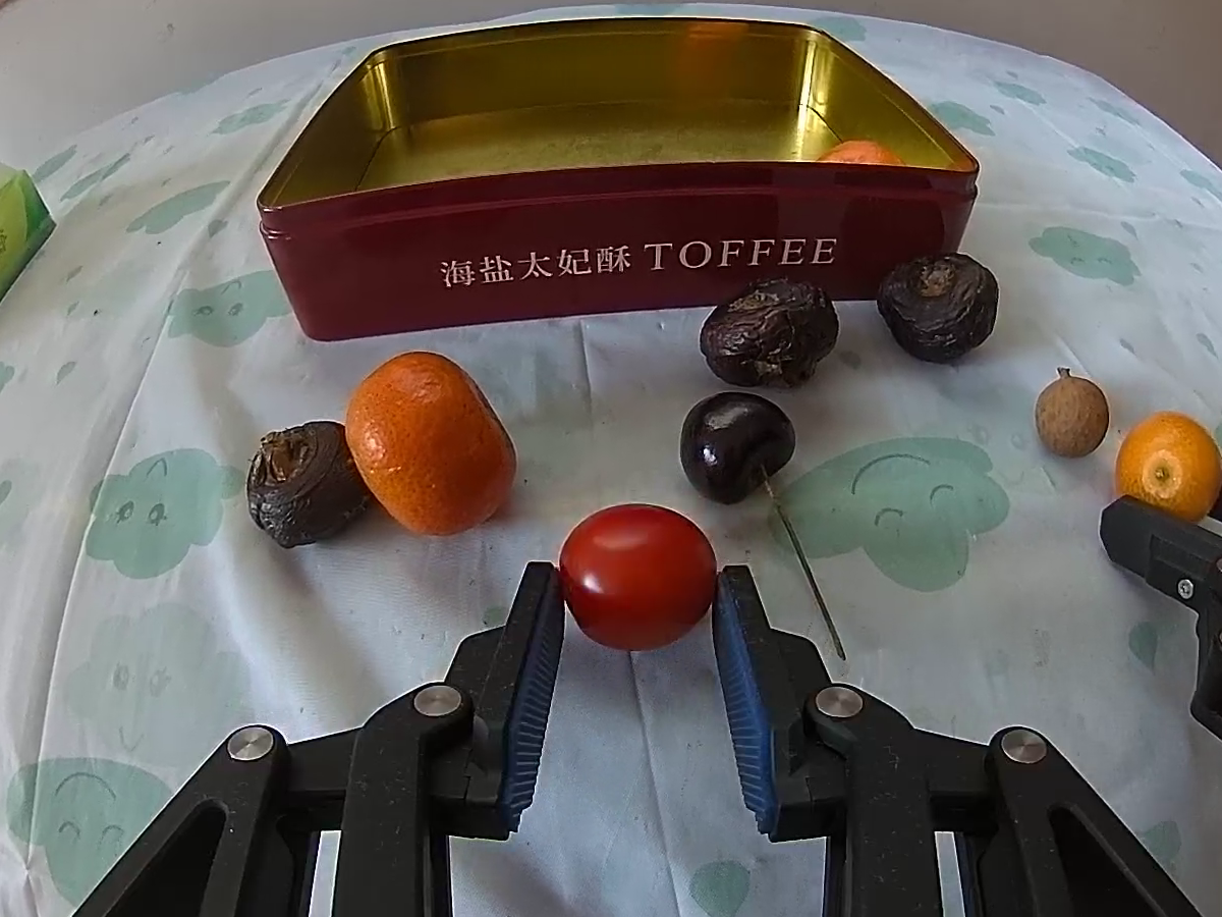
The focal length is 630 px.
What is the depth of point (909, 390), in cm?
17.7
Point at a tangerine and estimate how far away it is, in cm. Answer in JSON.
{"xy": [430, 448], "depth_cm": 12.2}
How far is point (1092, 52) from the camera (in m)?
0.575
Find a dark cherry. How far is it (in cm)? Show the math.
Location: (735, 434)
Edges: (687, 478), (776, 406)
Size in pixels = sqrt((776 - 687)**2 + (478 - 406)**2) = 114 px
Physical size ~ 2.7 cm
Depth = focal length * physical size / size in pixels = 630 * 2.7 / 114 = 14.9 cm
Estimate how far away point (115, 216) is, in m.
0.270
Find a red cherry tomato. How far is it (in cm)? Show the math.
Location: (640, 568)
Edges: (563, 588), (715, 564)
Size in pixels = sqrt((715 - 563)**2 + (588 - 564)**2) = 154 px
Physical size ~ 2.9 cm
Depth = focal length * physical size / size in pixels = 630 * 2.9 / 154 = 11.9 cm
